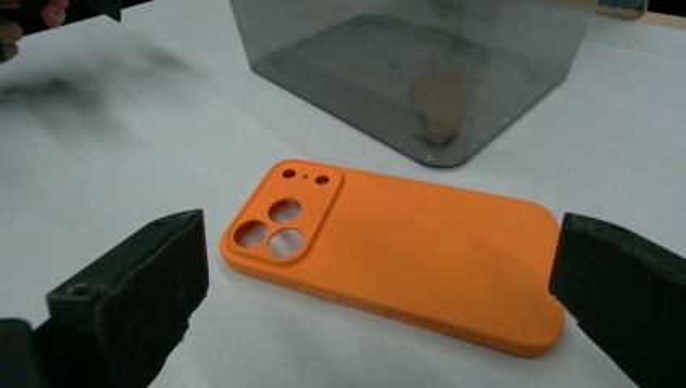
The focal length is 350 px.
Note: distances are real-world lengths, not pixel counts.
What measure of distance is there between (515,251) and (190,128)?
0.755 ft

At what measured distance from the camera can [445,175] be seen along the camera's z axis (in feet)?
0.67

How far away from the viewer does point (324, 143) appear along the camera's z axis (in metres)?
0.23

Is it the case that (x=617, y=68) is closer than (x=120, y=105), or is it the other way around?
(x=617, y=68)

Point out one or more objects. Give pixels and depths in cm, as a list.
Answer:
- orange phone case (397, 246): 15.8 cm

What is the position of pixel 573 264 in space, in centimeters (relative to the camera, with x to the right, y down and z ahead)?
(5.5, 1.7, 8.3)

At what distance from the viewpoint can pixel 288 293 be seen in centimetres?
16.1

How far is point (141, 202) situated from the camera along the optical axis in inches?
8.31

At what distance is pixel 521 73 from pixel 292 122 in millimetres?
150

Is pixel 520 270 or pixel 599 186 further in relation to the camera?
pixel 599 186

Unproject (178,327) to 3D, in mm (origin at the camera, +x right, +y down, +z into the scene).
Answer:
(-34, 28, 74)

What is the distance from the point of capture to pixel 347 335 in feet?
0.48

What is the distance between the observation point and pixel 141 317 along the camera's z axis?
62 millimetres

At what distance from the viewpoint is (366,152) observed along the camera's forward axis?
223mm

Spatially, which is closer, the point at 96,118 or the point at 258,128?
the point at 258,128

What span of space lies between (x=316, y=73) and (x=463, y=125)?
108 mm

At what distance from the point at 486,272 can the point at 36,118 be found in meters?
0.36

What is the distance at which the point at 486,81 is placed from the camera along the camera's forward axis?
0.569 ft
